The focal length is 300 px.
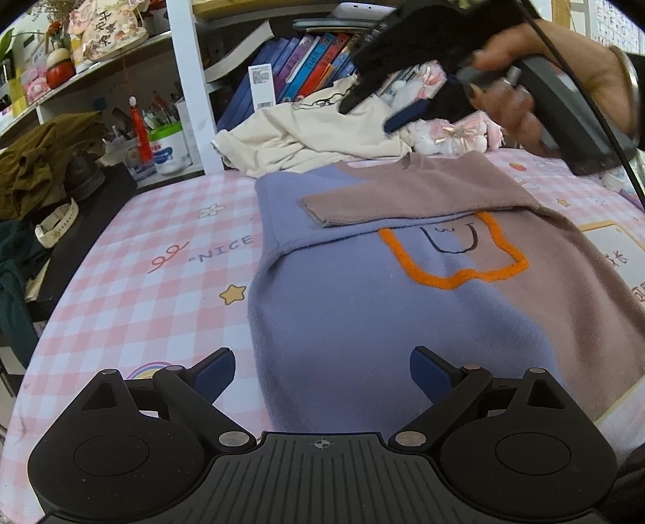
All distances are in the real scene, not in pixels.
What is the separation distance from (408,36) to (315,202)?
21.1 centimetres

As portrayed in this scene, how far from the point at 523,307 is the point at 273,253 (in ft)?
0.74

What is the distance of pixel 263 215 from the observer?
0.33 m

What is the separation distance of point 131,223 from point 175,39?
0.32 metres

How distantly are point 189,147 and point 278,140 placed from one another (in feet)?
0.72

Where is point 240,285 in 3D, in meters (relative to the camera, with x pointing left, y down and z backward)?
(0.077, 0.006, -0.272)

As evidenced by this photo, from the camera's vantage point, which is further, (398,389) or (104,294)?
(104,294)

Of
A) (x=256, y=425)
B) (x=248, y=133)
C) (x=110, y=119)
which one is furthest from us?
(x=110, y=119)

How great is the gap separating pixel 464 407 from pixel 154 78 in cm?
86.2

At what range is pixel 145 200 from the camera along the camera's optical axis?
465mm

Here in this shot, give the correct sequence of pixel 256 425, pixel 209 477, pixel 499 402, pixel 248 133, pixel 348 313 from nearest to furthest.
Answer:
pixel 209 477, pixel 499 402, pixel 256 425, pixel 348 313, pixel 248 133

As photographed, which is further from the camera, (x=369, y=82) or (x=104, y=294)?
(x=104, y=294)

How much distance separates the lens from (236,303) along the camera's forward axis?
256 mm

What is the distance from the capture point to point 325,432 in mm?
159

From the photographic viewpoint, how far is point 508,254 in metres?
0.26

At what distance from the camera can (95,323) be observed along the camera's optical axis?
0.25m

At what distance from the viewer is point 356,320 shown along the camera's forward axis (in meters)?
0.22

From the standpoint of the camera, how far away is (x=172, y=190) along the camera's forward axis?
483mm

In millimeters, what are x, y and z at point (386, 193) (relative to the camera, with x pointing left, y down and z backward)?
(-74, -99, -337)

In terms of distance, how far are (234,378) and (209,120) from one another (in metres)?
0.44

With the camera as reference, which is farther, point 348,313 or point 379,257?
point 379,257

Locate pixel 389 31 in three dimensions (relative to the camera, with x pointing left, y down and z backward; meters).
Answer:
(-0.043, -0.162, -0.145)

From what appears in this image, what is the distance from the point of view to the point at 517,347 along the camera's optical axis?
7.06 inches
